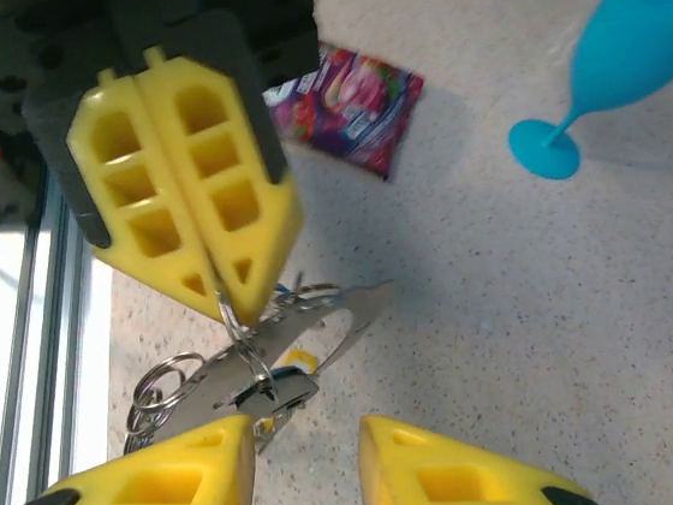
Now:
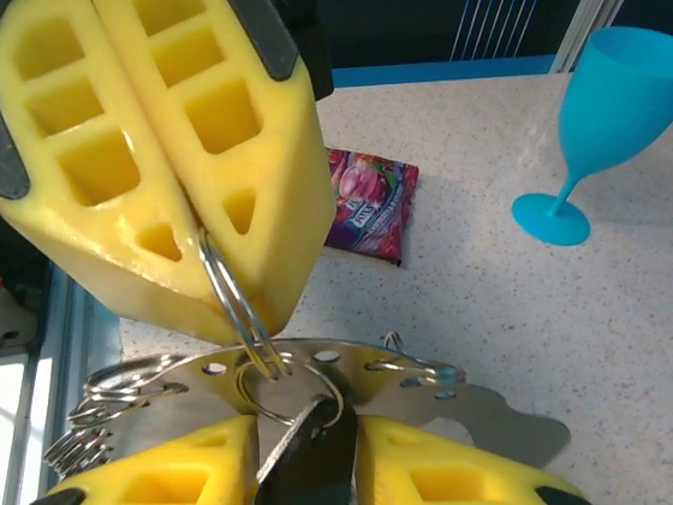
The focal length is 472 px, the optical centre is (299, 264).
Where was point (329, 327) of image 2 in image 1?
[309, 232]
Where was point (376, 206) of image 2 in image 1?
[373, 117]
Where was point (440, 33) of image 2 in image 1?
out of view
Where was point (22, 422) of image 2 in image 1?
[24, 289]
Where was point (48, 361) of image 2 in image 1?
[47, 235]
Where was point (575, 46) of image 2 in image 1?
out of view
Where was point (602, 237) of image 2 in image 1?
[588, 175]
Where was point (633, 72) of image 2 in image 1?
[656, 16]
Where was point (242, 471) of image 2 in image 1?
on the gripper
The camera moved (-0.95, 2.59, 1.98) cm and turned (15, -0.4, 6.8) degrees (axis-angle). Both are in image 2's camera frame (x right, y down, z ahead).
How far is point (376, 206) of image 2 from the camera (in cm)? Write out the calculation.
Same point in image 1: (373, 117)
Lens distortion: small
Without the rotation = (373, 117) rotated by (-15, 0.4, -6.8) degrees = (363, 237)
Parallax in y = 237 - 206 = 31 px
Pixels from centre = 237 - 264 = -27 px
Depth = (focal length × move down - pixels from centre × move ahead) / parallax = (472 × 2.59 - (-27) × 1.98) / 31 = (1222.48 - (-53.46)) / 31 = 1275.94 / 31 = 41.2 cm
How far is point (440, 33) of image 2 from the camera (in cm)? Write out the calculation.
Same point in image 1: out of view, so can't triangulate
Depth ≈ 68.1 cm
